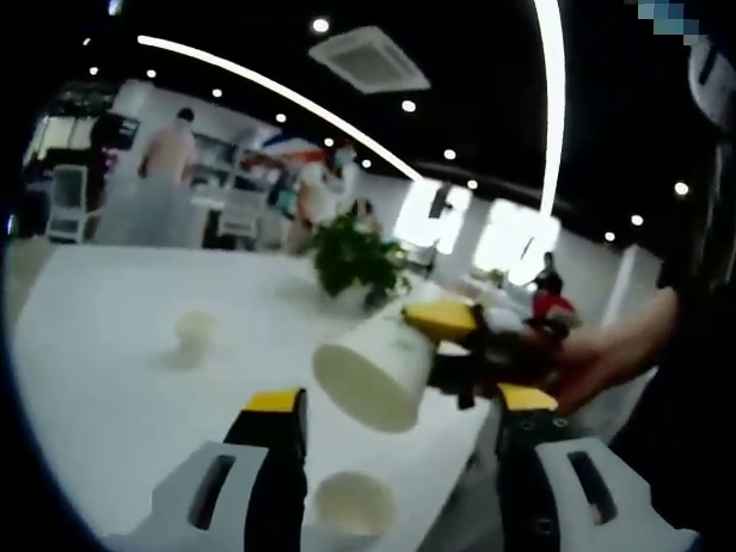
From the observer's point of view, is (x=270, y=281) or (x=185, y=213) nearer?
(x=270, y=281)

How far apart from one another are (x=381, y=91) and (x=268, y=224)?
74.90 inches

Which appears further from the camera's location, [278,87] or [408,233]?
[408,233]

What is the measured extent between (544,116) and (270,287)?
3106 mm

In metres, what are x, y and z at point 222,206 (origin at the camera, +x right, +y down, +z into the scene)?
(-1.626, -0.771, 2.417)

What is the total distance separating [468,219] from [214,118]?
556.5cm

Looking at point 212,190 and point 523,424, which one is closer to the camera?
point 523,424

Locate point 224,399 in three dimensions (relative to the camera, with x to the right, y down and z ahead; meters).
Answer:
(-0.237, 0.194, 0.326)

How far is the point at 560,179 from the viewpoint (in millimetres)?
2958

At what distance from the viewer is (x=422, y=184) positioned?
5414mm

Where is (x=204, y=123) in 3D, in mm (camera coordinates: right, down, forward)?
(-3126, -2816, 3375)

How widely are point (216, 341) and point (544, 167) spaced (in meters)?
4.335

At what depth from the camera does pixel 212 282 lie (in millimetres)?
709

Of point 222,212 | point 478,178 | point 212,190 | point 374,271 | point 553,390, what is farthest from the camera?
point 478,178

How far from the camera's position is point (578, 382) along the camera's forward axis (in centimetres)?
17.3

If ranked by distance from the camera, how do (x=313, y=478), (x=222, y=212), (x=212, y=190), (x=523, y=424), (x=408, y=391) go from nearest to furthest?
(x=523, y=424)
(x=408, y=391)
(x=313, y=478)
(x=222, y=212)
(x=212, y=190)

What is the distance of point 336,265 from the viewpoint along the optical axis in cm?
78.8

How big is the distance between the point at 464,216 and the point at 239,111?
17.010 ft

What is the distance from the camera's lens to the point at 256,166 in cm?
453.0

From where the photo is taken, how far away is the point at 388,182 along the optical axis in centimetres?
584.7

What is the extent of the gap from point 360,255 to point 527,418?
720 mm

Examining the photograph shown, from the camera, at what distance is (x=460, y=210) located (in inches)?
195.95

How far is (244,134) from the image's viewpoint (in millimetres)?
4095
